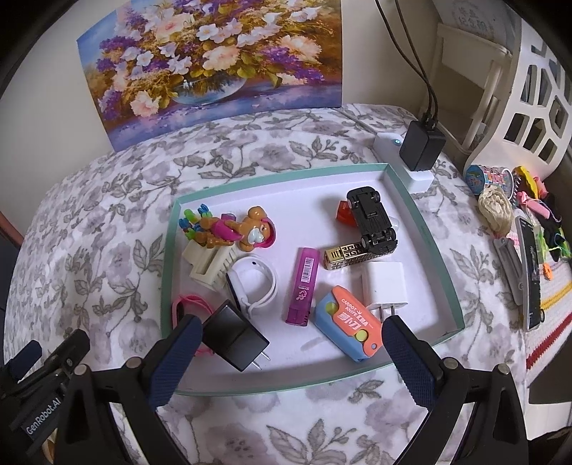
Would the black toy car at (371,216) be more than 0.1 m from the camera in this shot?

yes

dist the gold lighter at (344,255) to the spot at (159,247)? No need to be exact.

About 0.23 m.

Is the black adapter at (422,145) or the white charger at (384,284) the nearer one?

The white charger is nearer the lens.

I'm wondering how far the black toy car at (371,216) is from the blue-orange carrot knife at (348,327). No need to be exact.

Looks like 0.11 m.

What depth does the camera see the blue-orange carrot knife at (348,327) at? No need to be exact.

0.18 m.

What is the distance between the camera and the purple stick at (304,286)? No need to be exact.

The camera is 0.21 m from the purple stick at (304,286).

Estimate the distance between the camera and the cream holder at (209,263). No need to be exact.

I'd say 0.21 m.

